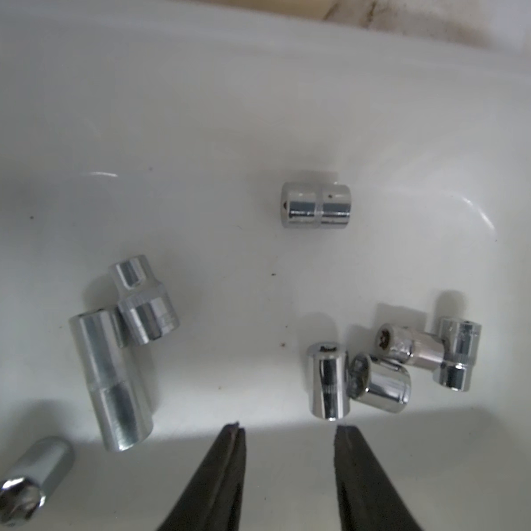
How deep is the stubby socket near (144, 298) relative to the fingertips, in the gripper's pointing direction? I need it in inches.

~1.2 in

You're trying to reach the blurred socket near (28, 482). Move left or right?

left

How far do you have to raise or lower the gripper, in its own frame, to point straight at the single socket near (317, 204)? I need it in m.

up 0.056 m

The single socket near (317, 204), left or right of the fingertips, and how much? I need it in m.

right 0.011 m

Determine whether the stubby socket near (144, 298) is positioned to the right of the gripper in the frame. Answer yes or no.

no

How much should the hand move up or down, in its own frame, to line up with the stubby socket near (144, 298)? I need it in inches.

up 1.2 in

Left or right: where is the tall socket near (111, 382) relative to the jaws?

left

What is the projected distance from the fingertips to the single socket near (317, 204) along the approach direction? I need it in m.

~0.055 m

